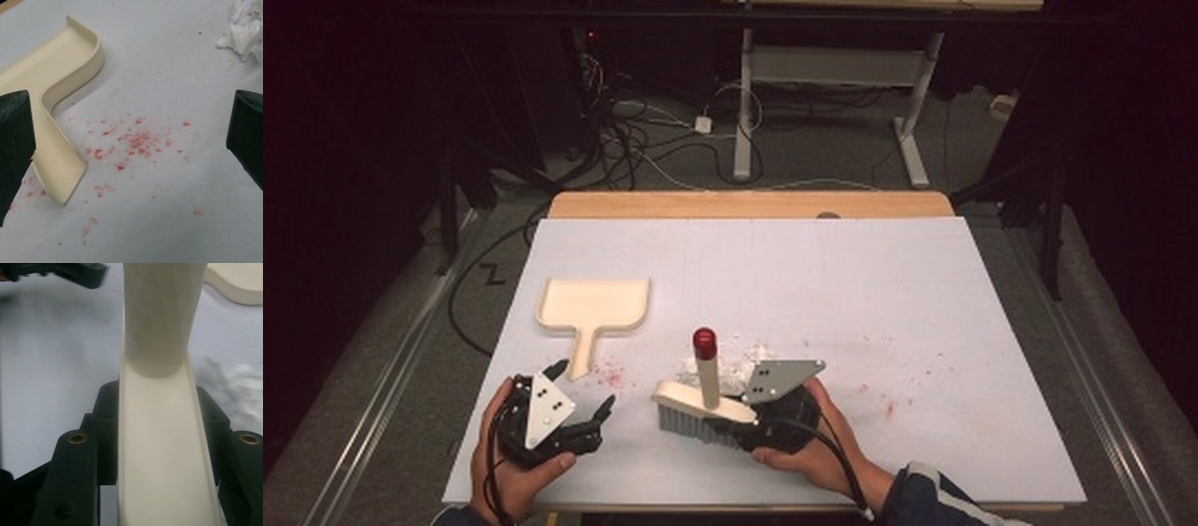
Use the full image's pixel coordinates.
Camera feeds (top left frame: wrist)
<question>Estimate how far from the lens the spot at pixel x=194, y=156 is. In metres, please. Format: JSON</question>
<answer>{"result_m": 0.163}</answer>
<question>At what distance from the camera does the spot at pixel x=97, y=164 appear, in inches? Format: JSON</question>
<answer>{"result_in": 7.0}</answer>
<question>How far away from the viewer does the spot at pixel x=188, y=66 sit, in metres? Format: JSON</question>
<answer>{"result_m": 0.210}</answer>
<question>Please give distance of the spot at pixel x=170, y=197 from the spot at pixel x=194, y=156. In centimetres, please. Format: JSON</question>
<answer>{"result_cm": 2.9}</answer>
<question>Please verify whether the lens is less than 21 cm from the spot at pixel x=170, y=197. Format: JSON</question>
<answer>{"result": true}</answer>
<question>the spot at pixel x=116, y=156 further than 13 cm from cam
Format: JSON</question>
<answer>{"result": true}</answer>
